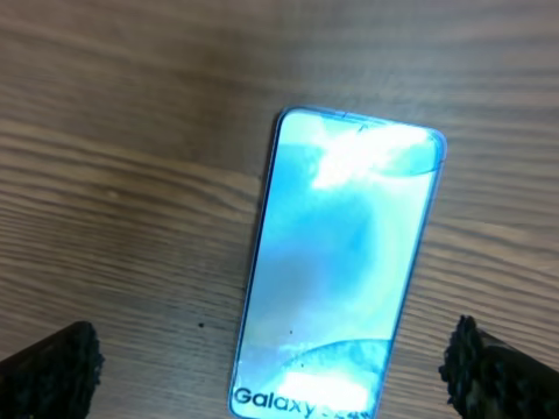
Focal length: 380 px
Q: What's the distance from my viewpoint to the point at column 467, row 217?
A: 18.3 cm.
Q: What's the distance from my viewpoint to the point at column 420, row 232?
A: 17.5 cm.
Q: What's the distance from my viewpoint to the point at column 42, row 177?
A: 17.9 cm.
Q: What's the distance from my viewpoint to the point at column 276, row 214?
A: 17.3 cm.
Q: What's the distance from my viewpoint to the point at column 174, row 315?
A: 19.2 cm.
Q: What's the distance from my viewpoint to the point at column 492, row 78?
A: 17.2 cm.
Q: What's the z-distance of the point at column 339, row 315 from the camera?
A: 18.2 cm.
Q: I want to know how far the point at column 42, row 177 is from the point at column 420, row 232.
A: 18.0 cm.
